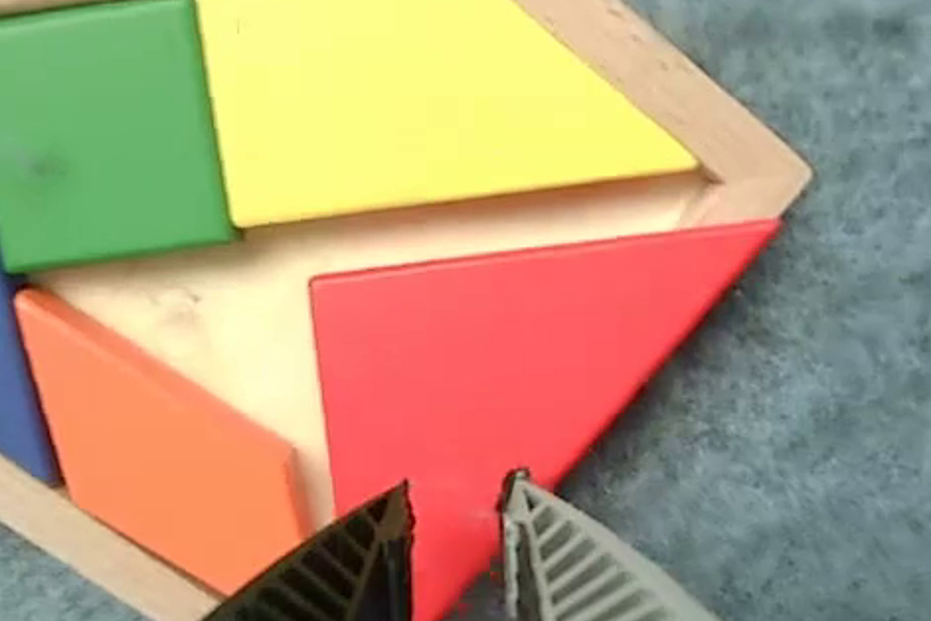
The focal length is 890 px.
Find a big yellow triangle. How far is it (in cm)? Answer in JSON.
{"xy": [402, 74], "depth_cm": 12.5}
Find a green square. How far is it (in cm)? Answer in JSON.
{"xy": [85, 127], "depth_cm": 12.7}
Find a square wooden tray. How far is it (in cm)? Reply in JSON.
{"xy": [726, 133], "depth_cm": 12.7}
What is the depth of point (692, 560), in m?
0.151
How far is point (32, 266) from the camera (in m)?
0.133
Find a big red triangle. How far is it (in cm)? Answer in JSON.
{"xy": [479, 353], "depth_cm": 13.1}
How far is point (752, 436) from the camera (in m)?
0.146
